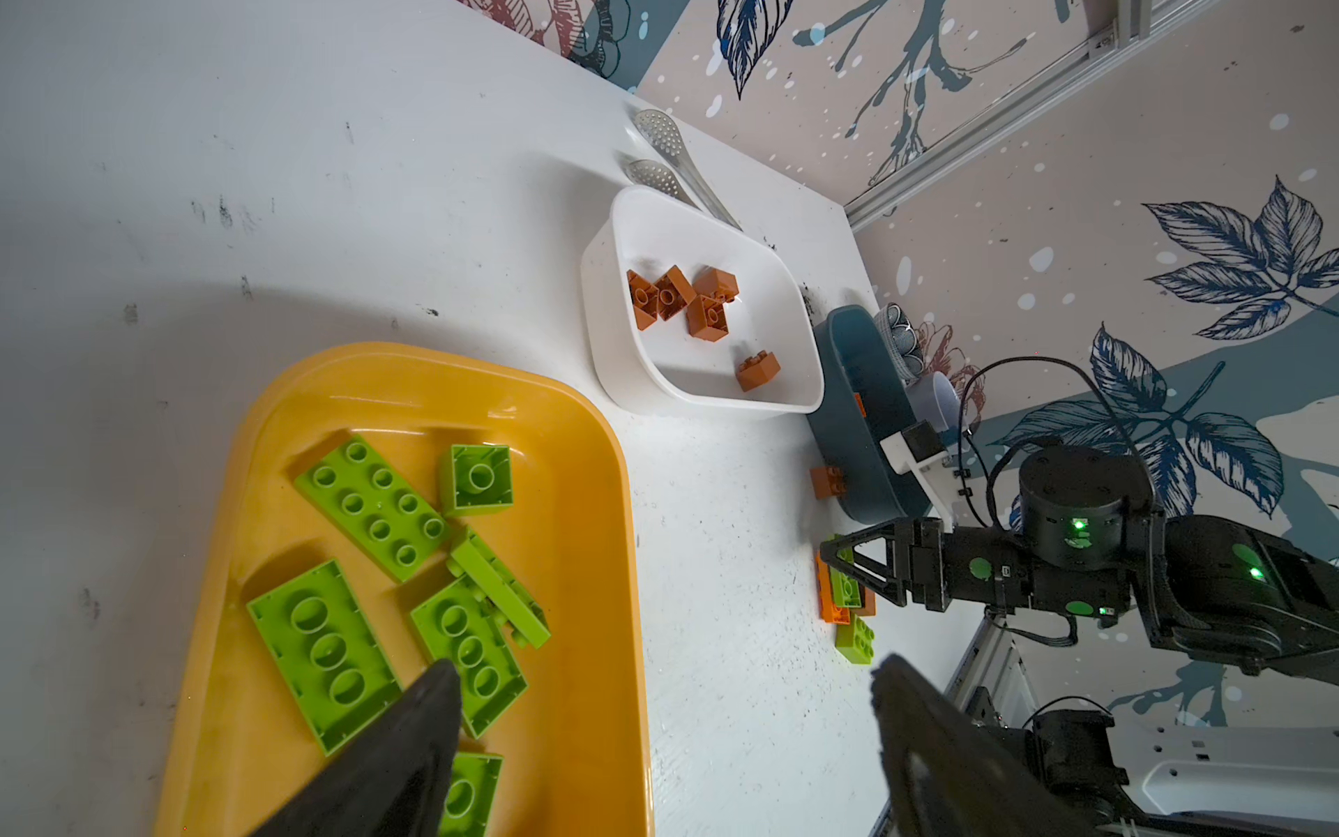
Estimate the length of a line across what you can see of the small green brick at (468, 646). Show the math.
Physical size ≈ 6.4 cm
Edge pixels: (440, 591), (502, 713)
Apparent size = √((502 - 440)² + (713 - 591)²) = 137 px
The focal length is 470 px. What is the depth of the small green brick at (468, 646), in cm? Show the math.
Distance from the camera = focal length · physical size / apparent size = 470 · 6.4 / 137 = 22.0 cm
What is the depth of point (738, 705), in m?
0.353
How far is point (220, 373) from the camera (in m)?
0.208
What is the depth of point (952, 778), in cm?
7.0
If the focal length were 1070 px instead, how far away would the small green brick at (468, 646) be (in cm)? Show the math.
Distance from the camera = focal length · physical size / apparent size = 1070 · 6.4 / 137 = 50.0 cm
